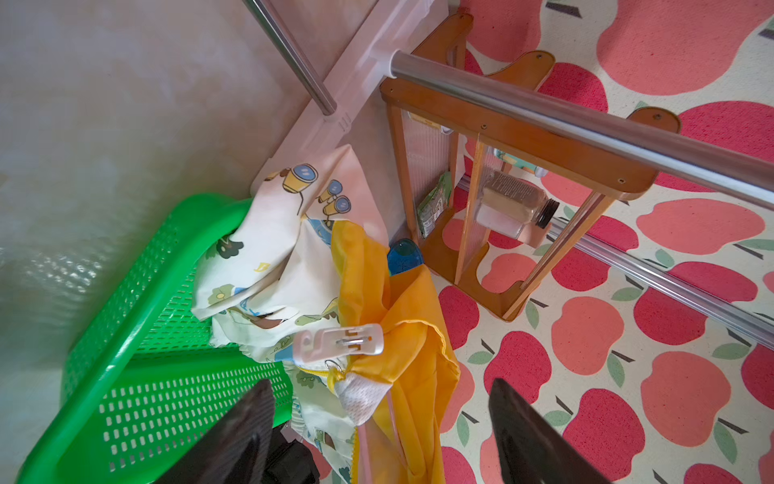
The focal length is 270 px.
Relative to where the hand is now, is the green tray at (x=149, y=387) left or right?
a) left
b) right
a
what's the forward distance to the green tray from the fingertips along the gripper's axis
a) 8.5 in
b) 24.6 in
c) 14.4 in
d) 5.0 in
d
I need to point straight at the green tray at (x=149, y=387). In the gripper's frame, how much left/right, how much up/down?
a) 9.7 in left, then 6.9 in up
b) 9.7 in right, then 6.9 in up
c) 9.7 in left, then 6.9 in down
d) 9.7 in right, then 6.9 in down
c
